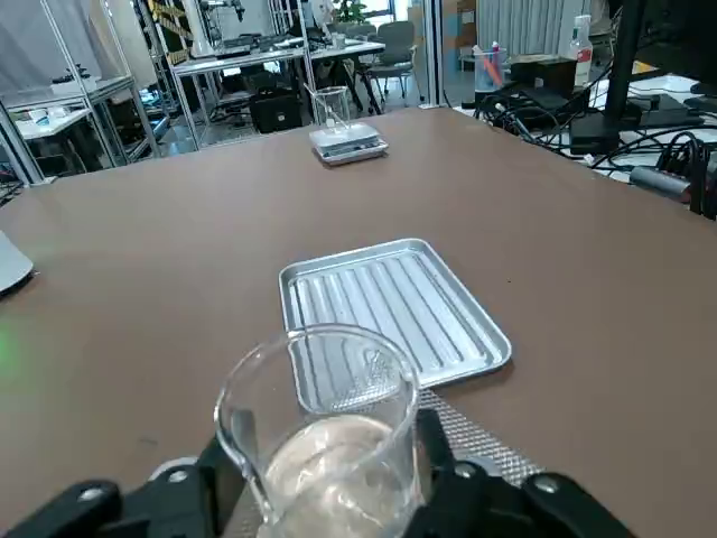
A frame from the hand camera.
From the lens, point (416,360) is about 0.392 metres away.
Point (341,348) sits 0.184 metres from the camera.
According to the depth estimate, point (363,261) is 0.561 metres from the camera.
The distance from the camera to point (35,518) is 0.091 metres.
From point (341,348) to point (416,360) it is 0.221 metres.
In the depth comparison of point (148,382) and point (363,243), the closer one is point (148,382).
